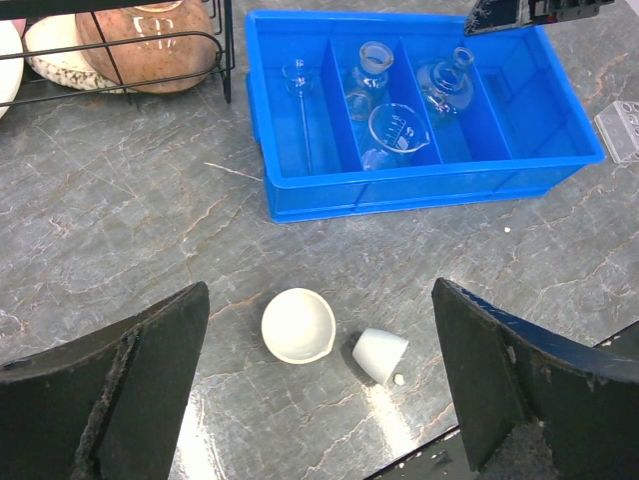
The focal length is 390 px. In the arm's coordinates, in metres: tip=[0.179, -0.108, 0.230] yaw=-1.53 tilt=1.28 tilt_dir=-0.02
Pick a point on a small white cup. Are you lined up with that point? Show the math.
Small white cup: pixel (377, 352)
Going straight down, the gripper lands at: (281, 352)
Error right in the picture ≈ 0.080 m
Error up in the picture ≈ 0.000 m
Picture right, in the arm's axes = (cos(yaw), sin(yaw)) = (cos(-1.53), sin(-1.53)) = (0.041, -0.999)
Picture up, in the arm's axes = (-sin(yaw), cos(yaw)) = (0.999, 0.041)
Move = error right × picture right + error up × picture up = 0.080 × (0.041, -0.999) + 0.000 × (0.999, 0.041) = (0.003, -0.080) m
Goal = tip + move = (0.179, -0.108) + (0.003, -0.080) = (0.182, -0.188) m
Distance to move = √(0.003² + (-0.080)²) = 0.080 m
Lined up (within 0.02 m)? 0.080 ≥ 0.02, so no
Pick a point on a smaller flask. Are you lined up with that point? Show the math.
Smaller flask: pixel (366, 80)
Going straight down, the gripper lands at: (281, 352)
Error right in the picture ≈ 0.075 m
Error up in the picture ≈ 0.268 m
Picture right, in the arm's axes = (cos(yaw), sin(yaw)) = (cos(-1.53), sin(-1.53)) = (0.041, -0.999)
Picture up, in the arm's axes = (-sin(yaw), cos(yaw)) = (0.999, 0.041)
Move = error right × picture right + error up × picture up = 0.075 × (0.041, -0.999) + 0.268 × (0.999, 0.041) = (0.271, -0.064) m
Goal = tip + move = (0.179, -0.108) + (0.271, -0.064) = (0.450, -0.172) m
Distance to move = √(0.271² + (-0.064)²) = 0.278 m
Lined up (within 0.02 m)? 0.278 ≥ 0.02, so no
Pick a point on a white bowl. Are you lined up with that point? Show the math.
White bowl: pixel (298, 319)
Going straight down, the gripper lands at: (281, 352)
Error right in the picture ≈ 0.014 m
Error up in the picture ≈ 0.029 m
Picture right, in the arm's axes = (cos(yaw), sin(yaw)) = (cos(-1.53), sin(-1.53)) = (0.041, -0.999)
Picture up, in the arm's axes = (-sin(yaw), cos(yaw)) = (0.999, 0.041)
Move = error right × picture right + error up × picture up = 0.014 × (0.041, -0.999) + 0.029 × (0.999, 0.041) = (0.030, -0.013) m
Goal = tip + move = (0.179, -0.108) + (0.030, -0.013) = (0.209, -0.121) m
Distance to move = √(0.030² + (-0.013)²) = 0.033 m
Lined up (within 0.02 m)? 0.033 ≥ 0.02, so no
